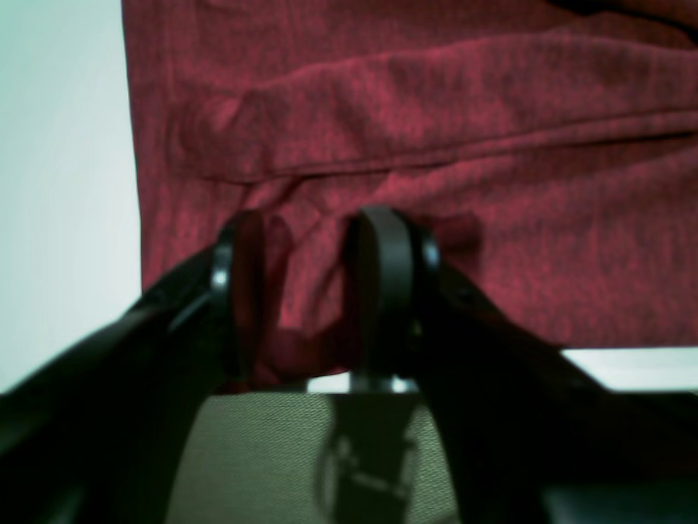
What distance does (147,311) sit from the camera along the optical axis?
0.075 meters

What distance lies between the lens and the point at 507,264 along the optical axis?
0.128 m

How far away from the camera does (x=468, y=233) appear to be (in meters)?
0.129

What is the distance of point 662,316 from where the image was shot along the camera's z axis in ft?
0.414

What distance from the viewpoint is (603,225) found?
13.2 cm

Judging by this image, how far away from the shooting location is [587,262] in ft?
0.427

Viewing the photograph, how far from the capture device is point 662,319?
126mm

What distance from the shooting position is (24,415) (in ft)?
0.159
